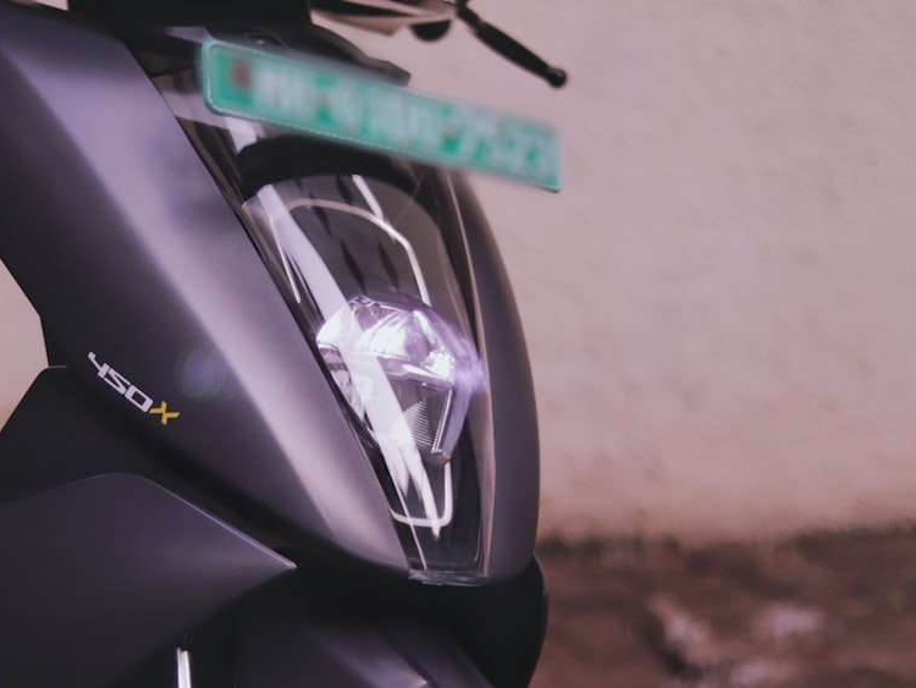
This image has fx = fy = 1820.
Query: is the camera less than 1.9 m away from the clear headlight cover at pixel (x=378, y=320)
Write 1 for yes and 0 for no.
Result: 1
Query: Report the depth value at the green license plate.
Result: 1.14 m
Query: What's the distance from my viewpoint to the 450x badge?
Result: 1.24 m
Query: Find the depth of the spot at (x=260, y=398).
Result: 1.19 m
Query: checking depth order, the spot at (x=381, y=574) or the spot at (x=134, y=29) nearer the camera?
Result: the spot at (x=381, y=574)
Query: What is the true 3D distance from the clear headlight cover at pixel (x=378, y=320) to the green license plate at pixel (x=374, y=115)?
Result: 0.17 m
Query: Checking: how far is the spot at (x=205, y=359) from my camera right now?
Result: 1.21 m
